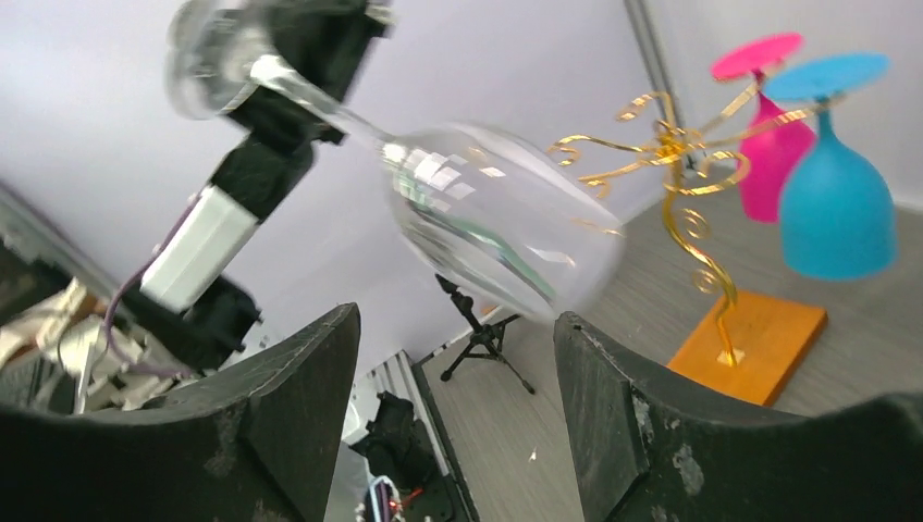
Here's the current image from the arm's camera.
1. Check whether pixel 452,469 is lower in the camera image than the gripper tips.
yes
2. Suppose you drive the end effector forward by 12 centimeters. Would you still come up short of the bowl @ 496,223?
no
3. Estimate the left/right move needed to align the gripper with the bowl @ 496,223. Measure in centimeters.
right: 1.6 centimeters
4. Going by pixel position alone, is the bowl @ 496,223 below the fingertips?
no
